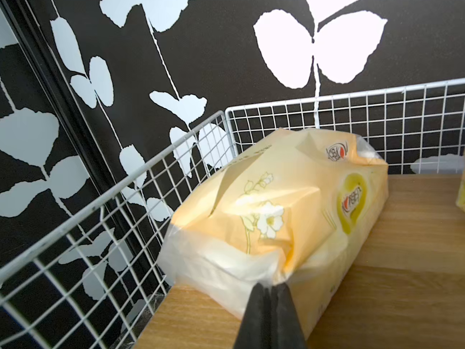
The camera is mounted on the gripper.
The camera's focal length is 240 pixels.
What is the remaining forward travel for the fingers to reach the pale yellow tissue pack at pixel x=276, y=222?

2.1 cm.

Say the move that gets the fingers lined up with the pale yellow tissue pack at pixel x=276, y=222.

0.3 cm to the right, 1.4 cm up.

